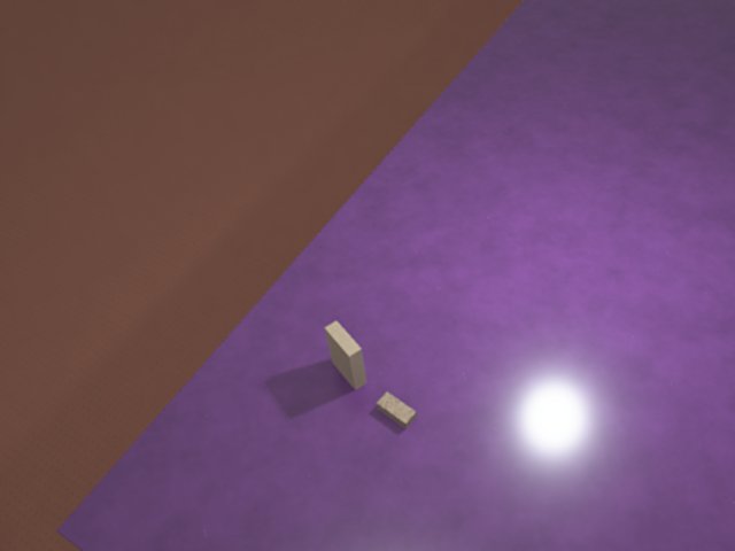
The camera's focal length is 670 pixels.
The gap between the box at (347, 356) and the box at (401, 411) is 46 millimetres.
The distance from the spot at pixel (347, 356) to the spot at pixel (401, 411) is 127 millimetres.
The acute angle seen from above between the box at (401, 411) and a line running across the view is 40 degrees.
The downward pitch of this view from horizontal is 49 degrees.
